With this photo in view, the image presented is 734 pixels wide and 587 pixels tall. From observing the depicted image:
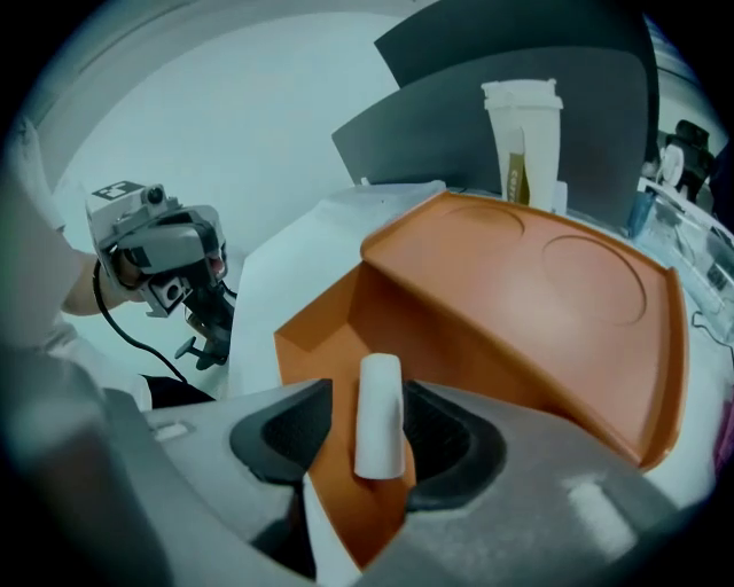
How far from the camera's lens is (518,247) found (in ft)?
0.349

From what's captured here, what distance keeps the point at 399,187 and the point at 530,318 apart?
17.35 inches

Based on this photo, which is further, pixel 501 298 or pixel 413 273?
pixel 413 273

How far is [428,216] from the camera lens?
177mm

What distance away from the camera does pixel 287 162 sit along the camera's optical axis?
940mm

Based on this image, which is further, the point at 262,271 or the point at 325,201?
the point at 325,201

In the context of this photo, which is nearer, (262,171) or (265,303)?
(265,303)

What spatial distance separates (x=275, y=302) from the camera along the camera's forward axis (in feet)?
1.063

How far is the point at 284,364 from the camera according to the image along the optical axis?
14.0cm

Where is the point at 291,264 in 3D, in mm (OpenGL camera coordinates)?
(-200, 77, -419)

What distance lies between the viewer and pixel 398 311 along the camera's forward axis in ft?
0.613

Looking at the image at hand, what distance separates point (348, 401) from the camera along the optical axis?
14.0 centimetres

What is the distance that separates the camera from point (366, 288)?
192mm

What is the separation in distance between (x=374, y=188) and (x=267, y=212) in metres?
1.009

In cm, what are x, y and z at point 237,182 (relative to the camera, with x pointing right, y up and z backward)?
(-91.4, 77.4, -90.6)

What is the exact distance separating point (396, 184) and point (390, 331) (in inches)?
19.95

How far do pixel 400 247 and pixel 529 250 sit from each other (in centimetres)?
10.8

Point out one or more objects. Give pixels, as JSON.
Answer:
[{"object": "small white cylindrical roll", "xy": [379, 430]}, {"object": "orange rectangular box", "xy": [539, 311]}]
